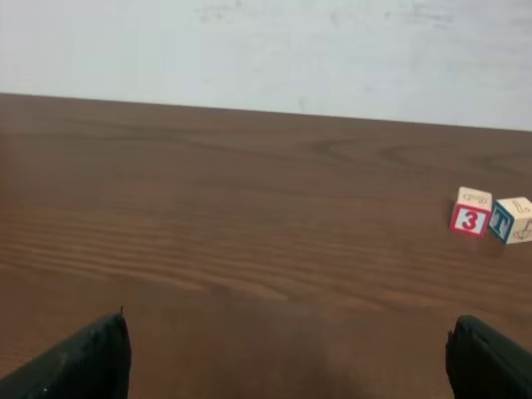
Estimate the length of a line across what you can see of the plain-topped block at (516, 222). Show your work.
Real size ~ 3.9 cm
Edge pixels: (514, 199), (518, 242)
Size in the image = sqrt((518 - 514)**2 + (242 - 199)**2) = 43 px
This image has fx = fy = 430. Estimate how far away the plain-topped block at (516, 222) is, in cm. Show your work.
Distance = focal length * real size / size in the image = 430 * 3.9 / 43 = 39.0 cm
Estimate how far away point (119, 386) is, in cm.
9.0
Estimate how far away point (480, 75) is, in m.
0.567
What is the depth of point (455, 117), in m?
0.602
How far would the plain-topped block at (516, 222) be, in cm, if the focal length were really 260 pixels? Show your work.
Distance = focal length * real size / size in the image = 260 * 3.9 / 43 = 23.6 cm
